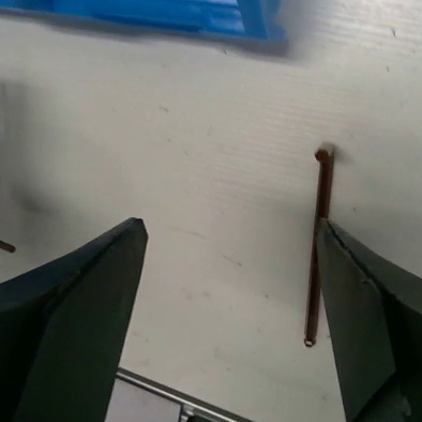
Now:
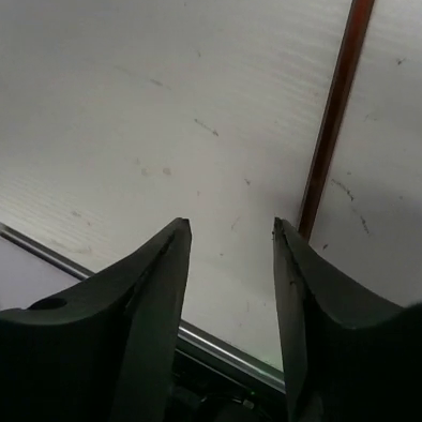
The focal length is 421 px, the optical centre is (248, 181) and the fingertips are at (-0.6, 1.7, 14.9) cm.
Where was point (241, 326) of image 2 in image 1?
[275, 408]
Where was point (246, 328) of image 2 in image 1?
[277, 409]
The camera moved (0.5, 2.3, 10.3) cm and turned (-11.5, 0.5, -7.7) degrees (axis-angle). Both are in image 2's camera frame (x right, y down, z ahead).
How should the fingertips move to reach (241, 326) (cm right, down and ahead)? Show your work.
Match in image 1: (275, 408)
Lens distortion: small, but the shift is too small to rely on once the turn is undone
Estimated depth: about 27.6 cm
Right of the camera = (x - centre x) * depth / focal length = (241 - 248) * 27.6 / 421 = -0.5 cm
Down from the camera = (y - centre y) * depth / focal length = (326 - 181) * 27.6 / 421 = 9.5 cm
From the fingertips = (right, down, depth) - fingertips = (-0.5, 9.5, 27.6) - (-0.6, 1.7, 14.9) = (0.1, 7.8, 12.7) cm
Would closing now pinch that exact spot? no
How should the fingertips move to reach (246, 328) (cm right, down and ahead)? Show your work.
Match in image 1: (277, 409)
Lens distortion: too large to triangulate
Estimated depth: about 27.6 cm
Right of the camera = (x - centre x) * depth / focal length = (246 - 248) * 27.6 / 421 = -0.1 cm
Down from the camera = (y - centre y) * depth / focal length = (328 - 181) * 27.6 / 421 = 9.6 cm
From the fingertips = (right, down, depth) - fingertips = (-0.1, 9.6, 27.6) - (-0.6, 1.7, 14.9) = (0.5, 7.9, 12.7) cm
Would closing now pinch that exact spot? no
